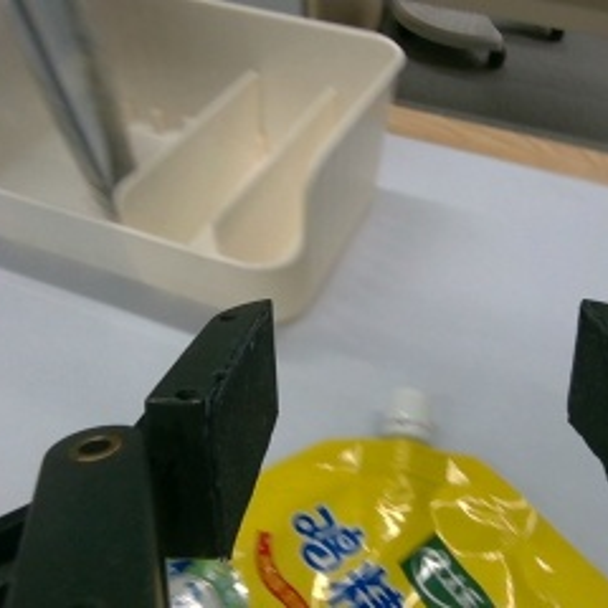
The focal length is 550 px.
Measure the width of the white cap from the image. (Unit: centimeters)
1.6
